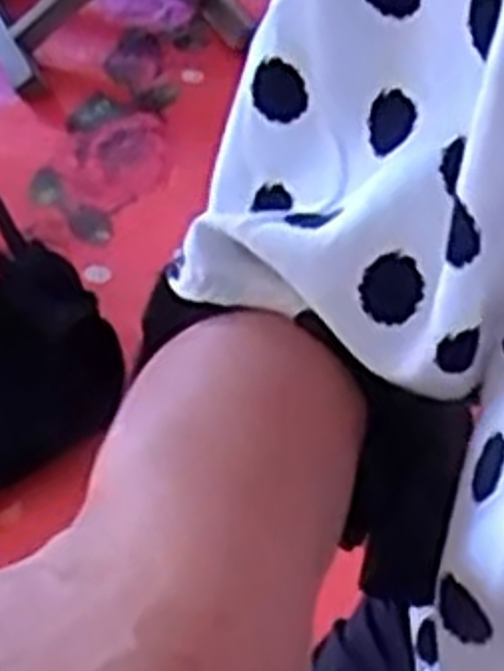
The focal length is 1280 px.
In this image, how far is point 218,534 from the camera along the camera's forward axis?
255mm

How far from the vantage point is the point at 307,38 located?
0.313 m

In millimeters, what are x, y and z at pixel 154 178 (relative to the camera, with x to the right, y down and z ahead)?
(-87, -140, 1131)

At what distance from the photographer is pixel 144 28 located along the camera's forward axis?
1.270 metres

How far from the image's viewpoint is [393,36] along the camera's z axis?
306 millimetres

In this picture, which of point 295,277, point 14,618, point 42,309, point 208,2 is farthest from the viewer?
point 208,2

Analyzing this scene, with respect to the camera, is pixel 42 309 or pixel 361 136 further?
pixel 42 309

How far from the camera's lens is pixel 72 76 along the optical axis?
1.188 meters

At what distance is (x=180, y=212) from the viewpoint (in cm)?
111.2

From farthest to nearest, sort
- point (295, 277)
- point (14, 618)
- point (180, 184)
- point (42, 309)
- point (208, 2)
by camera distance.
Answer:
point (208, 2) > point (180, 184) > point (42, 309) > point (295, 277) > point (14, 618)

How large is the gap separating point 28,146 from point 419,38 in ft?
2.803

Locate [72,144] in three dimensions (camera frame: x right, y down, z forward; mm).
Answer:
(-159, -170, 1125)

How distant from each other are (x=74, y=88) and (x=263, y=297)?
91.5 cm

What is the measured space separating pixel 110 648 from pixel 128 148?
93.7 cm

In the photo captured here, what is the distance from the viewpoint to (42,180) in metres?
1.087

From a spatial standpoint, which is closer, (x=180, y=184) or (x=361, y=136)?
(x=361, y=136)

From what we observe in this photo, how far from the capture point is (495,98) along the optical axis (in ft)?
0.813

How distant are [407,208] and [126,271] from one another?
75.4cm

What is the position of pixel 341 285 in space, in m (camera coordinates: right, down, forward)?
(0.020, -0.011, 0.294)

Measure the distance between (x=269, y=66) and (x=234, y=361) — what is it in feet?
0.252

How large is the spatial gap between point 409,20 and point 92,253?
76.7 centimetres

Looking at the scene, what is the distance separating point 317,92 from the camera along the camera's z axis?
318mm
